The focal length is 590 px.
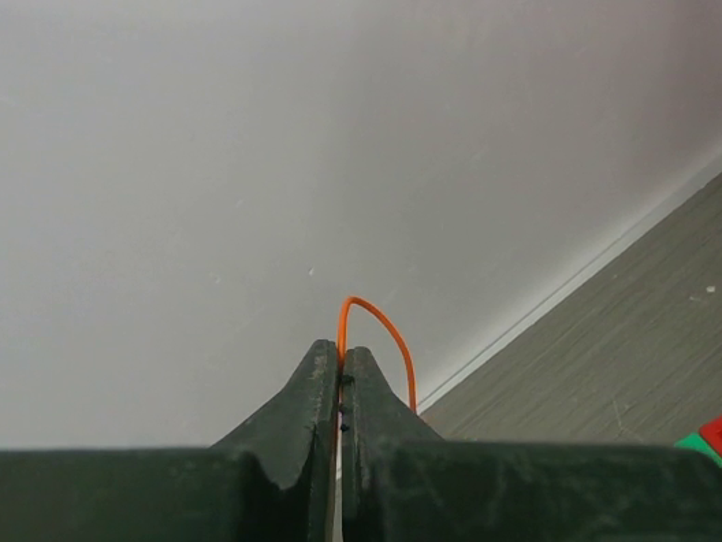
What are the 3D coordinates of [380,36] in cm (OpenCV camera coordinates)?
(1.6, -19.0, 48.4)

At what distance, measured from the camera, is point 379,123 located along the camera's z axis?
0.52 metres

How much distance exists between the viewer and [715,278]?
2.011ft

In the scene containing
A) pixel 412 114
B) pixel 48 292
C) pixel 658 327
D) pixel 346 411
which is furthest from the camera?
pixel 658 327

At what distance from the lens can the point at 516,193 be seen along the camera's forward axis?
0.62m

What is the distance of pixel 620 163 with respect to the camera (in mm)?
659

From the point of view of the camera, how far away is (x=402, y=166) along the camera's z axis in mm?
547

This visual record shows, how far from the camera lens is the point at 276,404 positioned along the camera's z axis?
0.331 ft

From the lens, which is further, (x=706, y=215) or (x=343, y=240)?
(x=706, y=215)

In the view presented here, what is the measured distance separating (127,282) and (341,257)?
19.3 centimetres

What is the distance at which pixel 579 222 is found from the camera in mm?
674

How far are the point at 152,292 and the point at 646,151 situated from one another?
54.5 cm

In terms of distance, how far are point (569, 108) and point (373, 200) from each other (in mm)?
223

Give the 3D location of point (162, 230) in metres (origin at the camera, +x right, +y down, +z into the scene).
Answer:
(-0.163, -0.033, 0.480)

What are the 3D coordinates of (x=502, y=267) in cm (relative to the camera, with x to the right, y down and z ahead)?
(15.6, -0.4, 65.7)

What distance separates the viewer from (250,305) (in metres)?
0.55

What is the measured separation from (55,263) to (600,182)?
0.55 meters

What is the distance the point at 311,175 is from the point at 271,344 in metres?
0.17

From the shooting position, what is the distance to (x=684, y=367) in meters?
0.57

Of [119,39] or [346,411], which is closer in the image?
[346,411]

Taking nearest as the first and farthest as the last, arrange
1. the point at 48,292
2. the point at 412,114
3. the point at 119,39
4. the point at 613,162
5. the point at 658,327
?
1. the point at 119,39
2. the point at 48,292
3. the point at 412,114
4. the point at 658,327
5. the point at 613,162

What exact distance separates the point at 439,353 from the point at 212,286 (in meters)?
0.28

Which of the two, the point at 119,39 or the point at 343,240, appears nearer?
the point at 119,39
